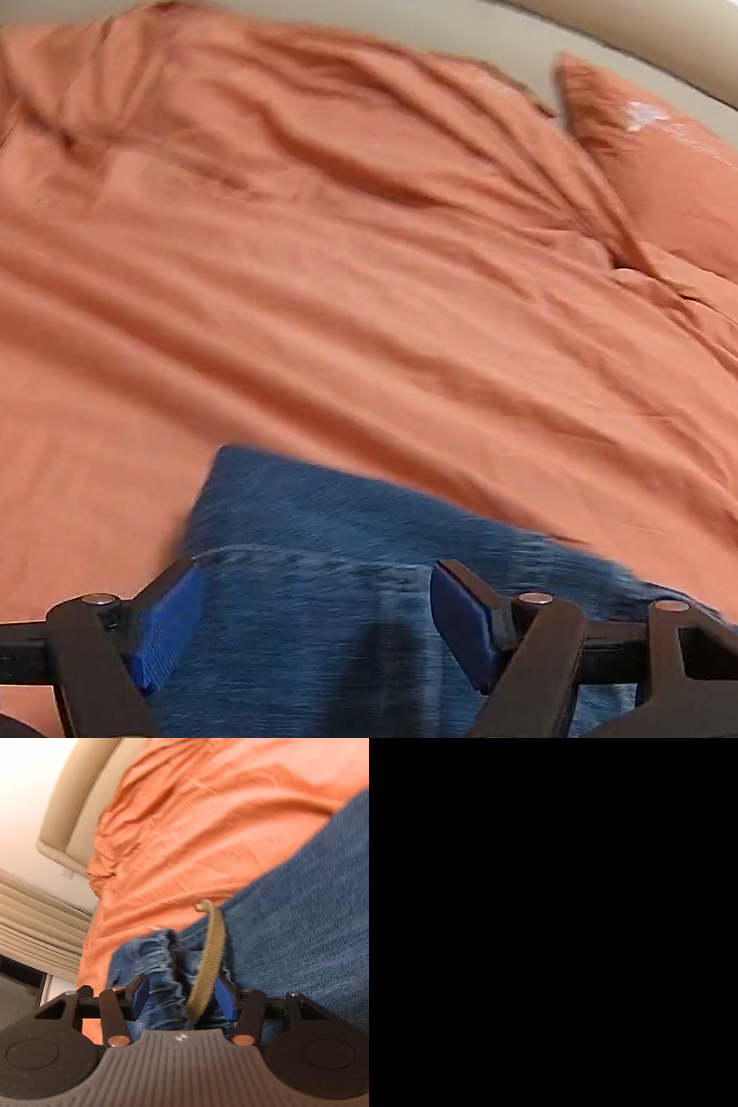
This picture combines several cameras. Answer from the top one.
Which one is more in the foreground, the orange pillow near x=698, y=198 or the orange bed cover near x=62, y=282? It looks like the orange bed cover is nearer.
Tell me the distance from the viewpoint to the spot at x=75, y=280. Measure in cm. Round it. 36 cm or so.
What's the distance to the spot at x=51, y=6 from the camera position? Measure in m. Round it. Roughly 0.87 m.
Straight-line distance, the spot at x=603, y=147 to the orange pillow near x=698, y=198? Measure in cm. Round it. About 19 cm.
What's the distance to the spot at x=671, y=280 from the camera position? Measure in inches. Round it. 31 in or so.
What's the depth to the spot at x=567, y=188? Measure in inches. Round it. Roughly 31 in.
